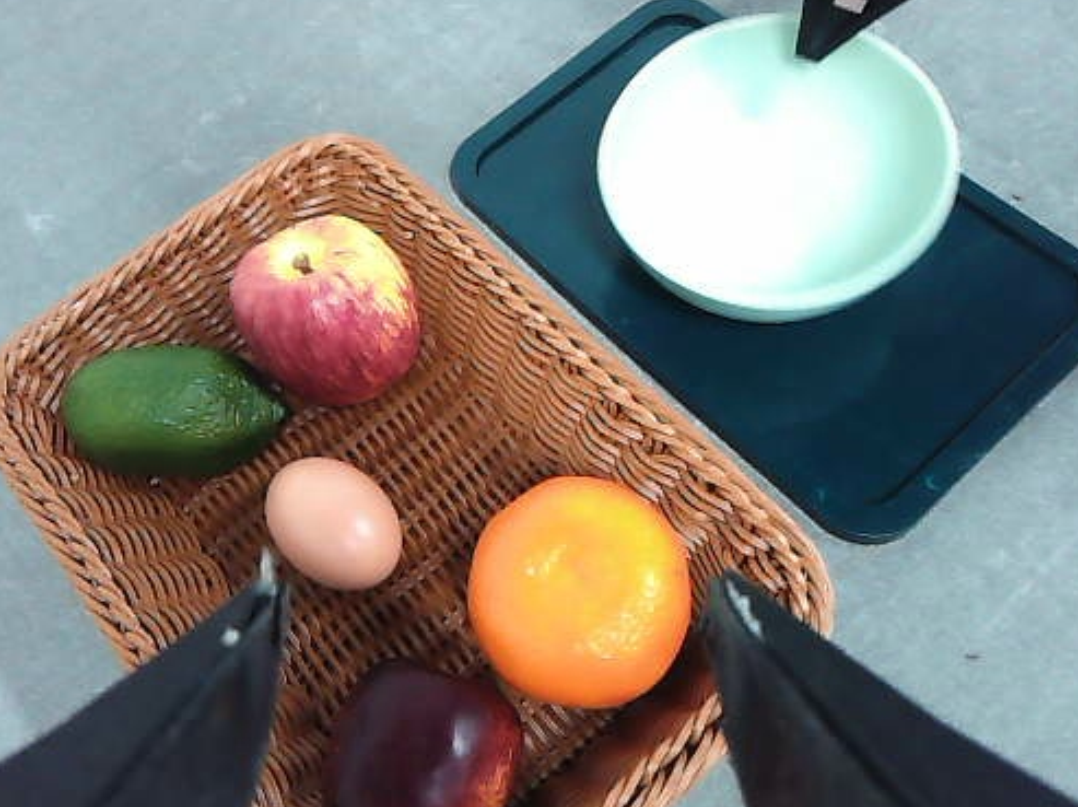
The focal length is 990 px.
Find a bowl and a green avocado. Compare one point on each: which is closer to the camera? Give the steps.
Bowl: pixel (777, 182), depth: about 45.2 cm
Green avocado: pixel (165, 407), depth: about 38.3 cm
Compare the depths: 38.3 < 45.2
Closer: green avocado
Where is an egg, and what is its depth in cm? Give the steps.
Pixel: (331, 517)
Edges: (279, 470), (386, 576)
Apparent size = sqrt((386 - 279)^2 + (576 - 470)^2) = 151 px
True size: about 5.9 cm
Distance from the camera = focal length * true size / apparent size = 990 * 5.9 / 151 = 38.7 cm
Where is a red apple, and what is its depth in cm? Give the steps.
Pixel: (326, 313)
Edges: (288, 227), (368, 398)
Apparent size = sqrt((368 - 288)^2 + (398 - 227)^2) = 189 px
True size: about 7.6 cm
Distance from the camera = focal length * true size / apparent size = 990 * 7.6 / 189 = 39.8 cm
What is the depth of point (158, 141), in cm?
53.6
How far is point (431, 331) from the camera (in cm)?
44.1
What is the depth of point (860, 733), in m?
0.09
